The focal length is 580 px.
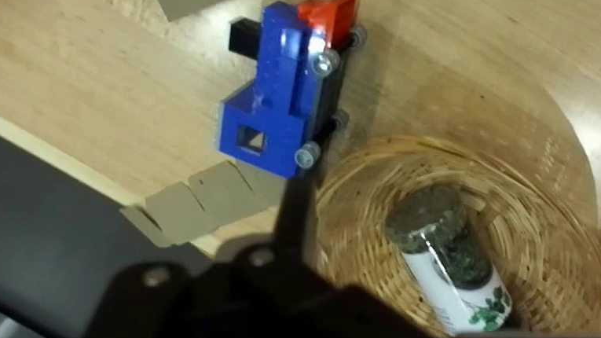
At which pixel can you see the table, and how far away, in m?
[461, 38], 0.309 m

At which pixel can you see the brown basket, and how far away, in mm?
(560,255), 343 mm

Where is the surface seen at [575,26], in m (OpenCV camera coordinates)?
(0.144, -0.075, 0.285)

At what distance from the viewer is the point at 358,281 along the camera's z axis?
0.401 m

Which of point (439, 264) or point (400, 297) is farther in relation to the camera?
point (400, 297)

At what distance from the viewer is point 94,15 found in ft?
1.263

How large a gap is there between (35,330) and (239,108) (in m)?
2.409

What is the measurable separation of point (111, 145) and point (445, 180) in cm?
24.2

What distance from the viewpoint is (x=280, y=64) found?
0.297 m

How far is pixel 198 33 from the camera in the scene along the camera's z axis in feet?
1.197

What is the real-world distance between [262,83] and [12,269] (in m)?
2.222

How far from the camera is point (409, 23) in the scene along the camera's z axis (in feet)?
1.033

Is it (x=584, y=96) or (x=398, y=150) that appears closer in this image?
(x=584, y=96)

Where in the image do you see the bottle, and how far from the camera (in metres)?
[454,281], 0.335 metres

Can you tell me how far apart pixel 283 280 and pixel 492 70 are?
9.59 inches

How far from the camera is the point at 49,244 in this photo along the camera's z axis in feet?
6.921

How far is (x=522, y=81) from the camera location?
1.015 ft

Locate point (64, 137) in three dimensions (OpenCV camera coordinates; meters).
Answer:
(-0.172, -0.024, 0.447)

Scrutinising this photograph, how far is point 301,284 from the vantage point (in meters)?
0.106

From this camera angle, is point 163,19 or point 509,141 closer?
point 509,141
